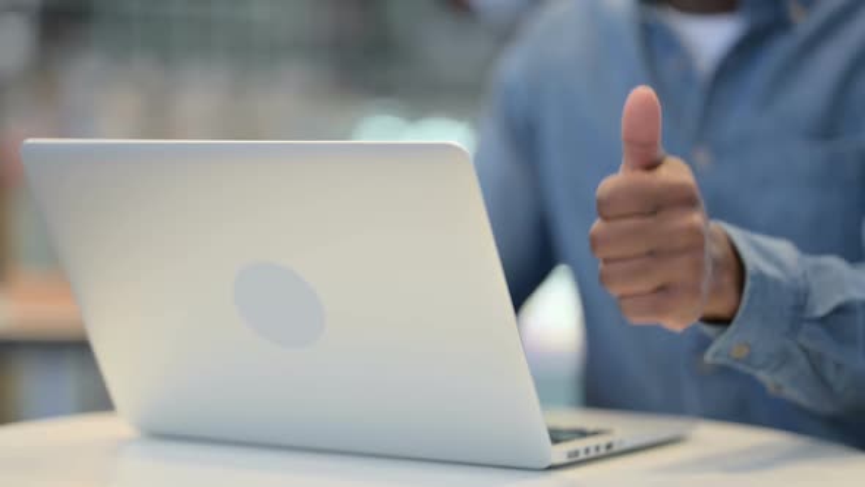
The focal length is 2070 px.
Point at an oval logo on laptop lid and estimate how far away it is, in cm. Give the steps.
Position in the image: (279, 304)
Edges: (238, 272), (320, 336)
Size in pixels = sqrt((320 - 238)^2 + (336 - 272)^2) = 104 px
True size ≈ 6.5 cm
Distance = focal length * true size / size in pixels = 2070 * 6.5 / 104 = 129.4 cm
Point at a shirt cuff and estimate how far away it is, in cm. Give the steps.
Position in the image: (761, 307)
Edges: (749, 373), (773, 239)
Size in pixels = sqrt((773 - 749)^2 + (373 - 239)^2) = 136 px
True size ≈ 9.2 cm
Distance = focal length * true size / size in pixels = 2070 * 9.2 / 136 = 140.0 cm
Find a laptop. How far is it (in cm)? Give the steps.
Position in the image: (304, 298)
Edges: (28, 181), (685, 433)
Size in pixels = sqrt((685 - 28)^2 + (433 - 181)^2) = 704 px
True size ≈ 43.7 cm
Distance = focal length * true size / size in pixels = 2070 * 43.7 / 704 = 128.5 cm
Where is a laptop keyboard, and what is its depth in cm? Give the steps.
Position in the image: (572, 434)
Edges: (550, 436), (606, 431)
Size in pixels = sqrt((606 - 550)^2 + (436 - 431)^2) = 56 px
True size ≈ 3.7 cm
Distance = focal length * true size / size in pixels = 2070 * 3.7 / 56 = 136.8 cm
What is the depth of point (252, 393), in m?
1.348
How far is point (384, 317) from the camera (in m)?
1.250
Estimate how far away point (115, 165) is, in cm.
130.5
